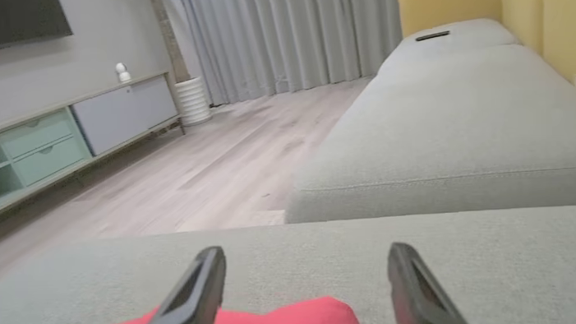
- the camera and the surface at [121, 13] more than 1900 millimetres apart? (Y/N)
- Y
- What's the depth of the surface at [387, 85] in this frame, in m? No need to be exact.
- Around 1.19 metres.
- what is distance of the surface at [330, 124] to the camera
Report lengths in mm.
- The camera is 2493 millimetres from the surface at [330, 124].
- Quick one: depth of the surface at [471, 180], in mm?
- Roughly 590 millimetres.
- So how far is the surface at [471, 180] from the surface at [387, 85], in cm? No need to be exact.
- 65 centimetres or so.
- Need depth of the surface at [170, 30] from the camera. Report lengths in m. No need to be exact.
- Depth: 3.68 metres.
